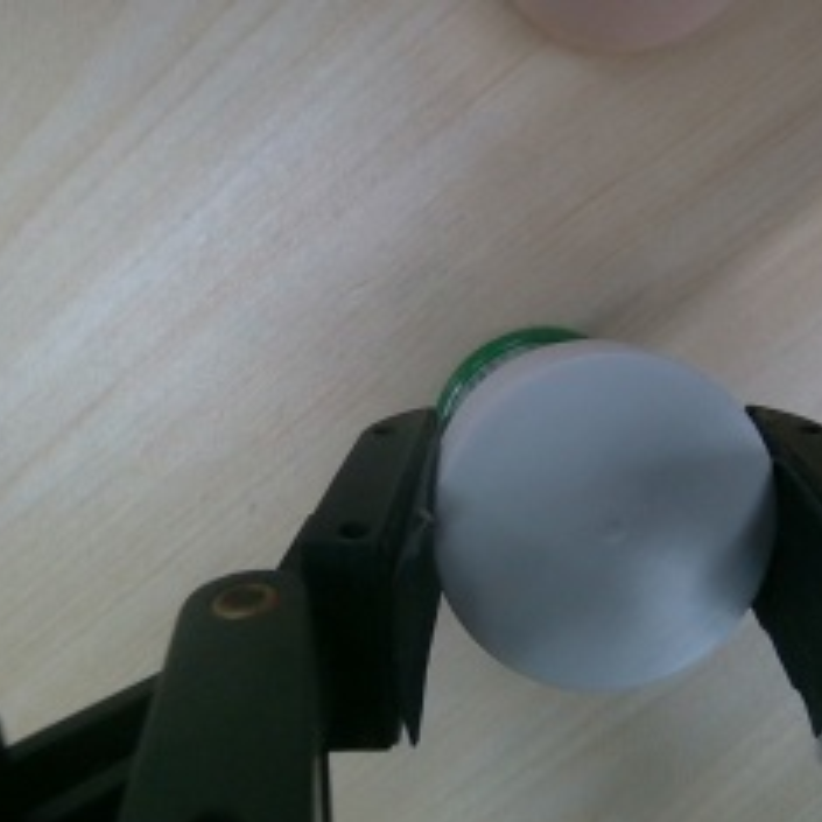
<question>gripper aperture needed for the round white cap? Tell me briefly.</question>
<answer>1.6 inches or so.</answer>
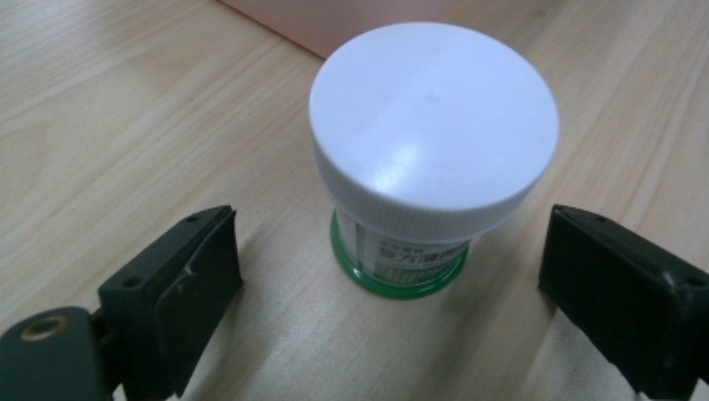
<question>gripper aperture needed for the jar? Tell me briefly.</question>
<answer>1.5 inches or so.</answer>
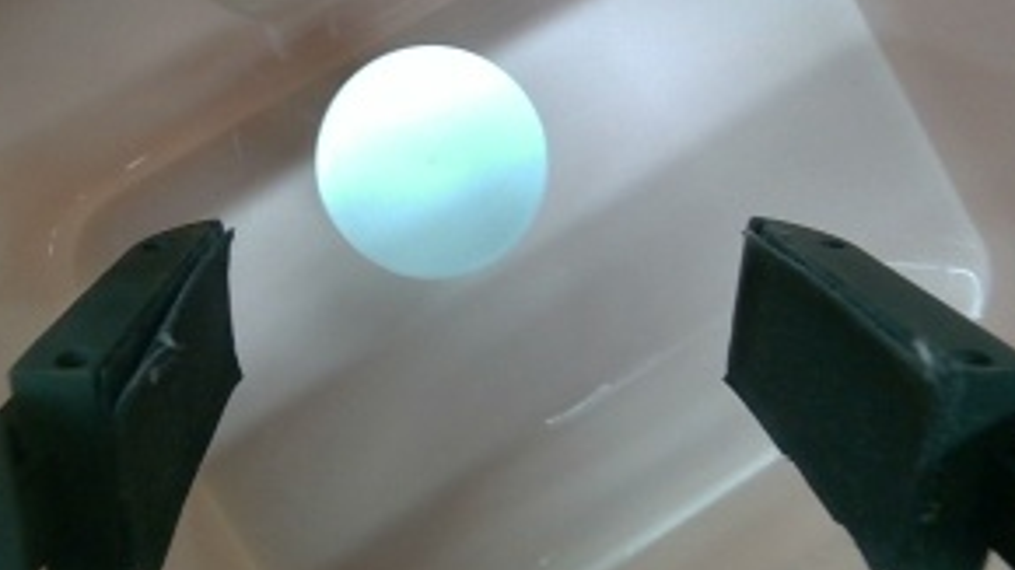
<question>gripper aperture needed for the white ball? Tell me briefly.</question>
<answer>1.6 inches or so.</answer>
